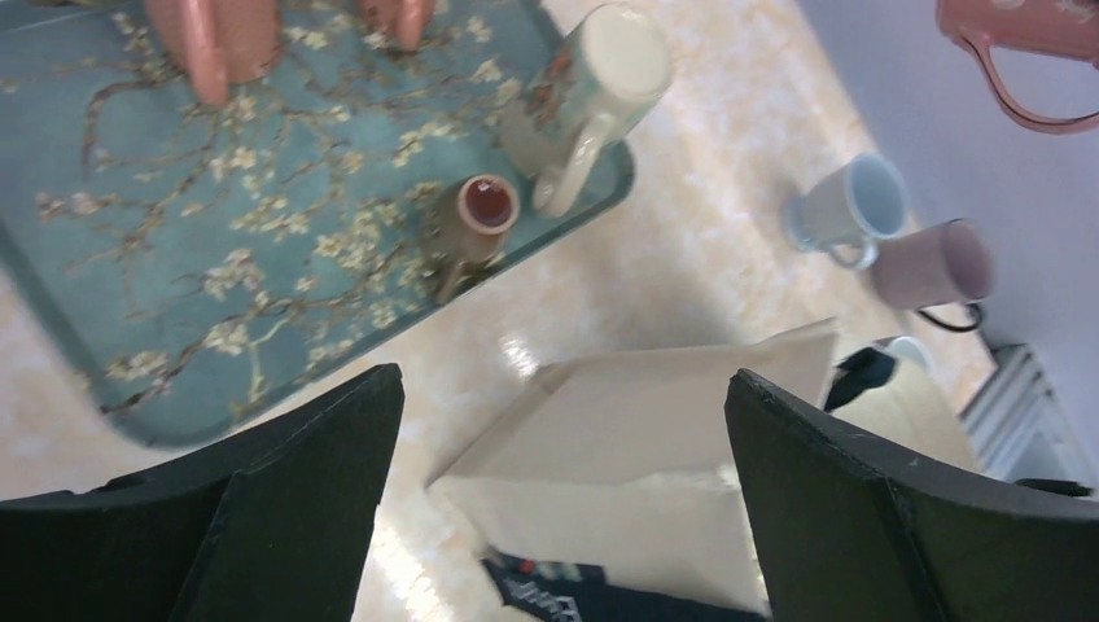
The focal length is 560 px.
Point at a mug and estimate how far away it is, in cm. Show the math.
Location: (585, 100)
Opposite edges: (540, 72), (621, 139)
Size in the image = √((621 − 540)² + (139 − 72)²) = 105 px
Real size ≈ 7.8 cm
Distance from the camera = focal length × real size ÷ size in the image = 560 × 7.8 ÷ 105 = 41.6 cm
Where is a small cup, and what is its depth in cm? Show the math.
Location: (478, 204)
Opposite edges: (436, 204), (490, 259)
Size in the image = √((490 − 436)² + (259 − 204)²) = 77 px
Real size ≈ 5.3 cm
Distance from the camera = focal length × real size ÷ size in the image = 560 × 5.3 ÷ 77 = 38.5 cm
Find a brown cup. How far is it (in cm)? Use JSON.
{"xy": [219, 33], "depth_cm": 35.2}
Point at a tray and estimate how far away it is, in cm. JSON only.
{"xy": [219, 266], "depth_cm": 38.3}
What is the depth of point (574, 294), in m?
0.497
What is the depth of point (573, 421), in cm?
36.5
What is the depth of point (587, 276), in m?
0.506
